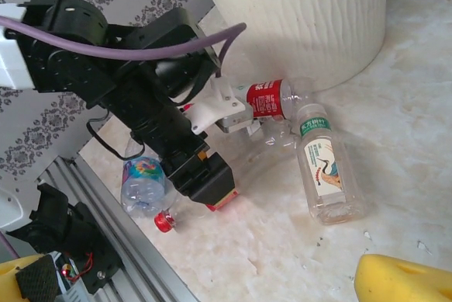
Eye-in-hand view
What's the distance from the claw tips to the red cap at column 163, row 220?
14.4 in.
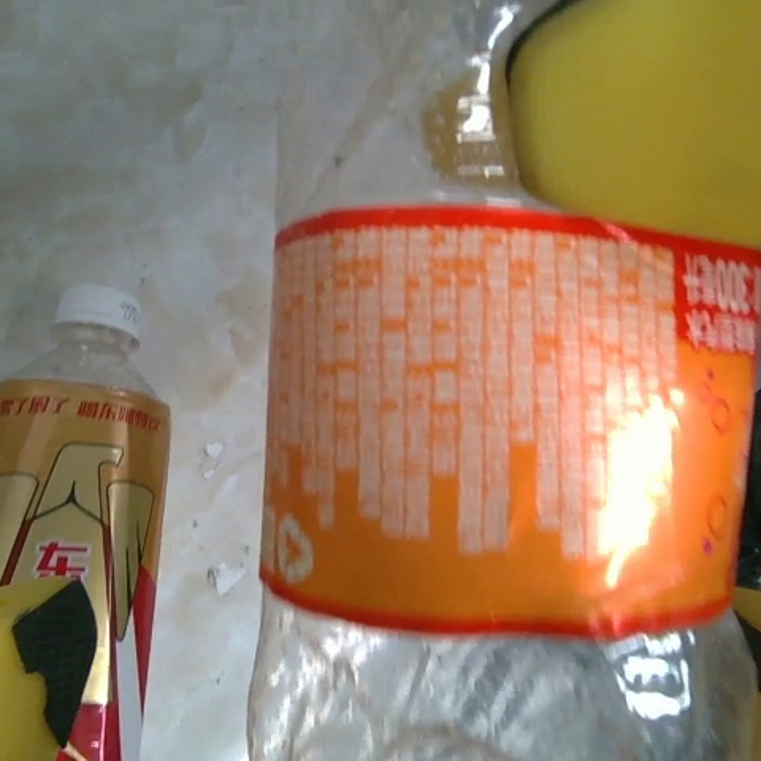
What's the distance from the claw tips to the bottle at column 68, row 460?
5.8 in.
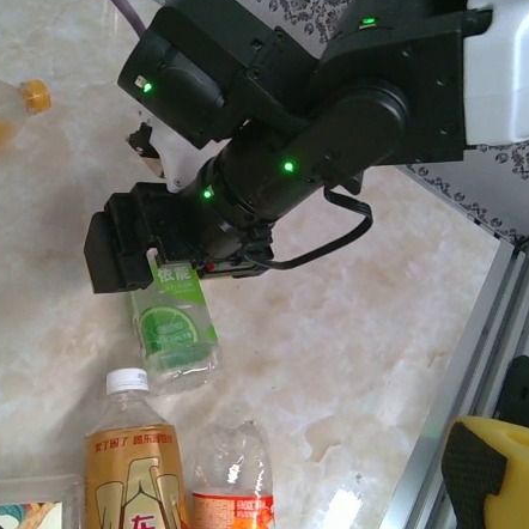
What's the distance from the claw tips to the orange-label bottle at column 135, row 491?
8.8 in.
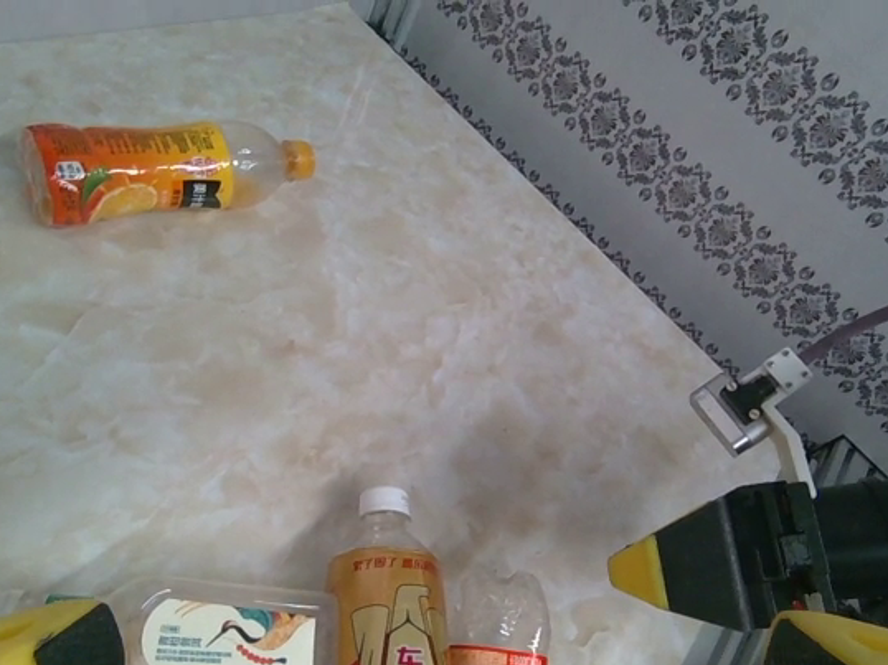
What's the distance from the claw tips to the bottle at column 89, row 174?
16.6 in.
